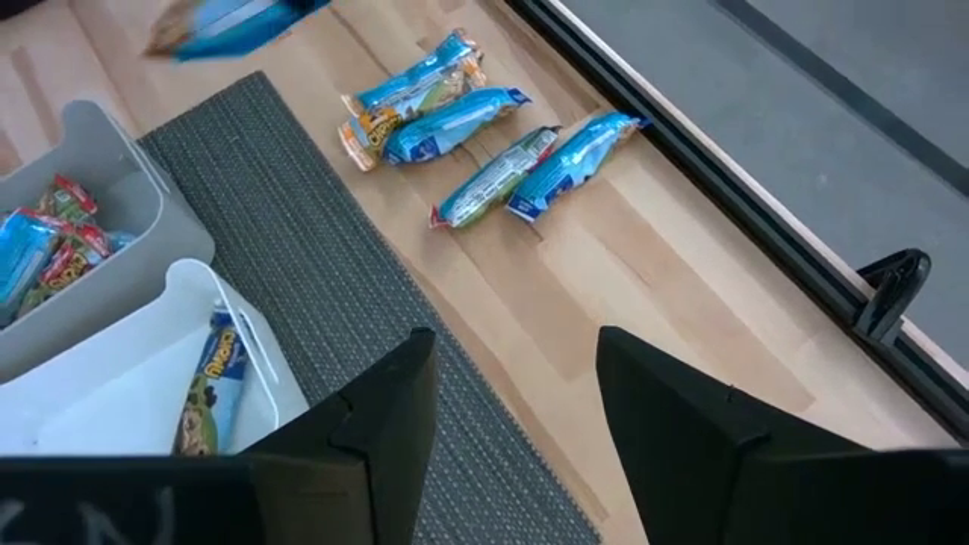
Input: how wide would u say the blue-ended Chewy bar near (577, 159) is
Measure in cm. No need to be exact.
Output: 3 cm
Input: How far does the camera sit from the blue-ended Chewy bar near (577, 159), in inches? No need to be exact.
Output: 15 in
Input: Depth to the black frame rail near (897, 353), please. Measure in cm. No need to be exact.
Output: 33 cm
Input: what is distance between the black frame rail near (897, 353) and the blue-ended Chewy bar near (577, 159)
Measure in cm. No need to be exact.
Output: 26 cm
